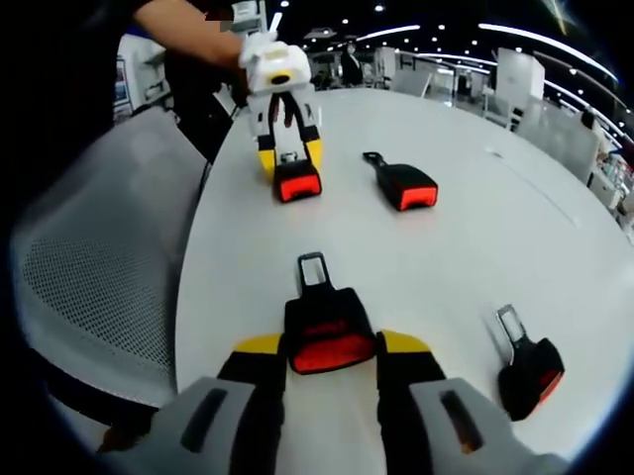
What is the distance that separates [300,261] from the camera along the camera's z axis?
0.549 ft

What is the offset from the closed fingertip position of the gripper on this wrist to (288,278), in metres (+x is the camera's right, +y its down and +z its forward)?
(-0.032, -0.034, 0.036)

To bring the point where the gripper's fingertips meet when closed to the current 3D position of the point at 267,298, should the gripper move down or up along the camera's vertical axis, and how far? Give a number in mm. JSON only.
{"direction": "up", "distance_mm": 20}

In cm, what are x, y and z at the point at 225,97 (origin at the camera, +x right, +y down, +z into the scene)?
(-58.2, -85.8, 90.9)

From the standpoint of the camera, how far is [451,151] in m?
0.328

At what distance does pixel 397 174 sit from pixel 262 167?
0.219 meters

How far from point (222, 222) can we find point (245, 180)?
9.9cm

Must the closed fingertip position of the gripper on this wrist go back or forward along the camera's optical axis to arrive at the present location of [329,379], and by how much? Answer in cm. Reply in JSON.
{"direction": "back", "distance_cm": 2.0}

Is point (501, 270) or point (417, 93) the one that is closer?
point (501, 270)

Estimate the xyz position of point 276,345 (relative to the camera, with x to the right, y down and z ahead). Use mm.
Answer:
(-23, 50, 91)

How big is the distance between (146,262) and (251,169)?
0.226 meters

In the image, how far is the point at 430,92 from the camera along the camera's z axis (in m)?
3.959

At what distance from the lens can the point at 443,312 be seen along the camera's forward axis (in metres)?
0.126

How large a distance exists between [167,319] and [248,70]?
0.925 ft

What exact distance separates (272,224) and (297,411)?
171 millimetres

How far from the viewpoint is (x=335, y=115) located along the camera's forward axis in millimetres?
572

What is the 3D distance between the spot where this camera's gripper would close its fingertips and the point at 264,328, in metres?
0.046

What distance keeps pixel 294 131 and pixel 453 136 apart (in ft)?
1.338

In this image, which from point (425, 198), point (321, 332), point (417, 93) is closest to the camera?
point (321, 332)

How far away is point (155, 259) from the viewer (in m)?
0.171

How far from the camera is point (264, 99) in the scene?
0.703 ft

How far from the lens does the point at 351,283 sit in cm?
15.3

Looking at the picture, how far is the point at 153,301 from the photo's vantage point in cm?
14.2

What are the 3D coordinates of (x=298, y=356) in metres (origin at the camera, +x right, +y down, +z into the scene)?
(-0.013, 0.060, 0.099)

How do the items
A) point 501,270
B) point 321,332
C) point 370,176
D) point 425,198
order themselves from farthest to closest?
point 370,176, point 425,198, point 501,270, point 321,332

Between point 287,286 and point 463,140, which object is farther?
point 463,140
